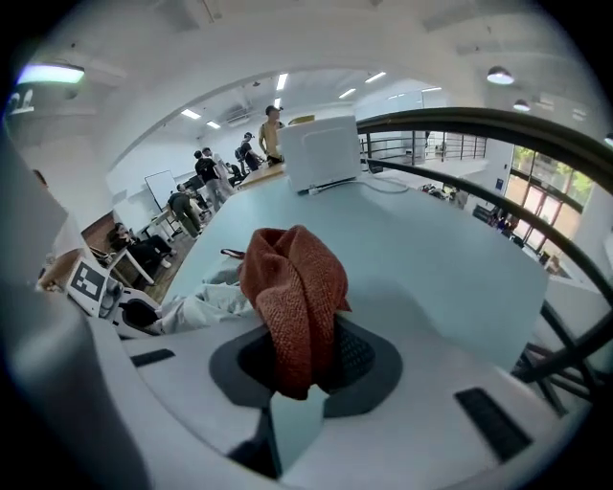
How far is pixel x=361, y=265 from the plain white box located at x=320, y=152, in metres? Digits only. 0.442
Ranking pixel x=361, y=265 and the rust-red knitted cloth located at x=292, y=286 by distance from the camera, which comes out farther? pixel x=361, y=265
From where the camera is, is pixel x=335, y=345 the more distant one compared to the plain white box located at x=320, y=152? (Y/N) N
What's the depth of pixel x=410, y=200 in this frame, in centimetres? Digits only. 36.0
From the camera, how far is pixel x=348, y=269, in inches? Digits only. 9.2
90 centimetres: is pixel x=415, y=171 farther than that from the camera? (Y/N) N
